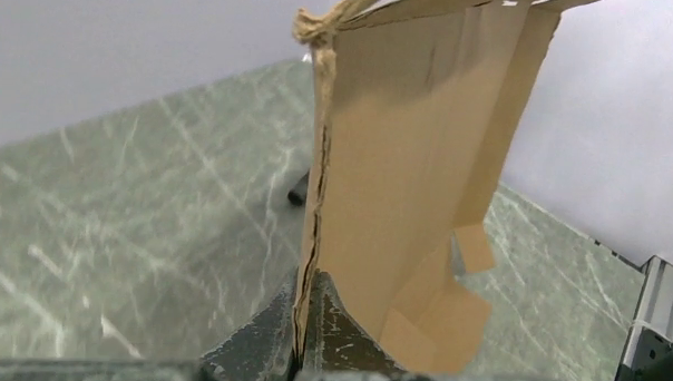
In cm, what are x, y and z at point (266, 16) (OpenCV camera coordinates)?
(-11.6, -29.0, 82.1)

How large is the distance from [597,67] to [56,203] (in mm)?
737

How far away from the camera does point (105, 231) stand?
0.509m

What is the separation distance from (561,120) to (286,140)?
0.431m

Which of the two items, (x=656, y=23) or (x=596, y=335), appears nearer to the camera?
(x=596, y=335)

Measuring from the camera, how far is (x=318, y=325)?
0.095m

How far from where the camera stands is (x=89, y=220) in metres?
0.516

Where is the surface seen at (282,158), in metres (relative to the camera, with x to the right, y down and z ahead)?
(-0.077, -0.044, 0.690)

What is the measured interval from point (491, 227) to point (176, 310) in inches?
17.92

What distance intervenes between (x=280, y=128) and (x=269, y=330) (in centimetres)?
66.7

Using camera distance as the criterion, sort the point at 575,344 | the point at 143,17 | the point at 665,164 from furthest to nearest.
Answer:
the point at 665,164 > the point at 143,17 > the point at 575,344

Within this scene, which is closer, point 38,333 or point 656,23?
point 38,333

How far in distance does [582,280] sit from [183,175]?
56.0cm

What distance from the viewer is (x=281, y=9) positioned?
838 mm

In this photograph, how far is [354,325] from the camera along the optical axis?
97 millimetres

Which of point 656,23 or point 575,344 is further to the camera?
point 656,23

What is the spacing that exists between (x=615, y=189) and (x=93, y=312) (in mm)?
748

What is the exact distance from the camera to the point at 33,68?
21.72 inches

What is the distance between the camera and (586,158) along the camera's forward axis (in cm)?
76.6

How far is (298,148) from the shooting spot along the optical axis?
2.361 ft

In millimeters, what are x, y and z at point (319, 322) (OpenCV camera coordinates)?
(-4, 27, 97)

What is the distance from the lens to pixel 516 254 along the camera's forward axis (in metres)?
0.670

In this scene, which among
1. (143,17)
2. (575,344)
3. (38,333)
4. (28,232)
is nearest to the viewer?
(38,333)
